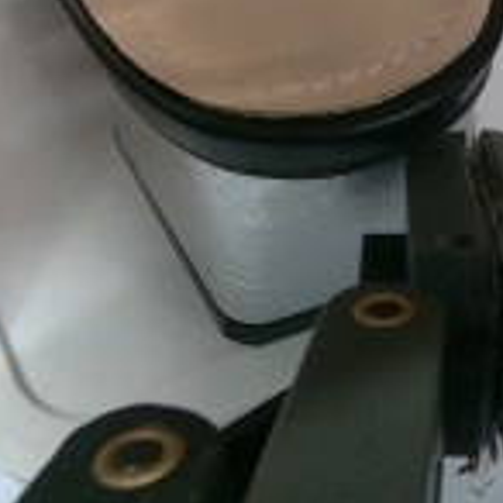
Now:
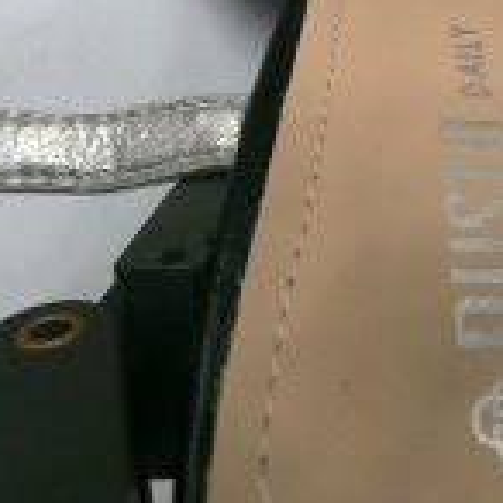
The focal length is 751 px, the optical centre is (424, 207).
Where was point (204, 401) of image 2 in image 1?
on the gripper
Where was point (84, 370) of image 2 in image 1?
on the gripper
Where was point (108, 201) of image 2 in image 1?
out of view
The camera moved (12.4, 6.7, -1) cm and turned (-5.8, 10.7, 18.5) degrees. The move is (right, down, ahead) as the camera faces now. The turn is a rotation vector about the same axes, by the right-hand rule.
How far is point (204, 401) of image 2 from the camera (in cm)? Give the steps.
In image 1: it moves with the camera, so can't triangulate
Depth by eye ≈ 6.2 cm
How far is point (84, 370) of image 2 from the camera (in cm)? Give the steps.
In image 1: it moves with the camera, so can't triangulate
Depth by eye ≈ 6.5 cm
